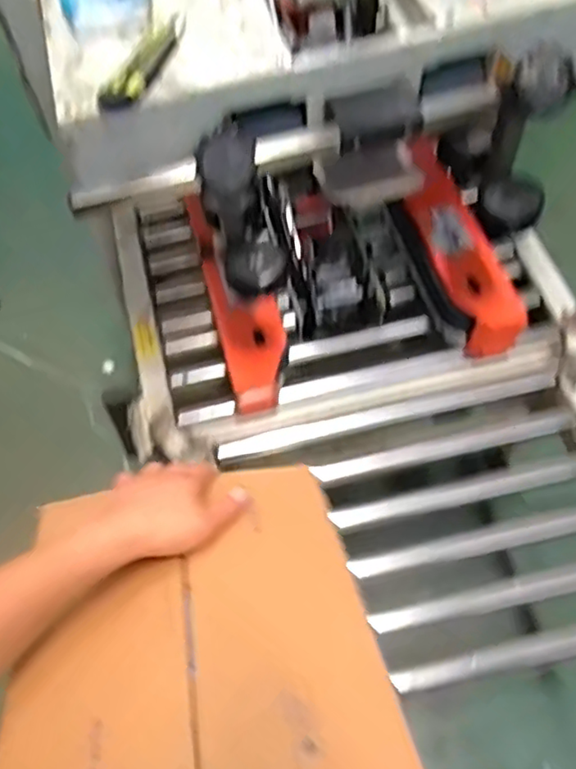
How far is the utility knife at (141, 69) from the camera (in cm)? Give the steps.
Edge pixels: (183, 16), (105, 111)
Real span across the line of sight ≈ 13.6 cm
Span in the image = √((183 − 105)² + (111 − 16)²) = 123 px
Focal length ≈ 640 px
Depth = focal length × real span ÷ span in the image = 640 × 13.6 ÷ 123 = 70.8 cm
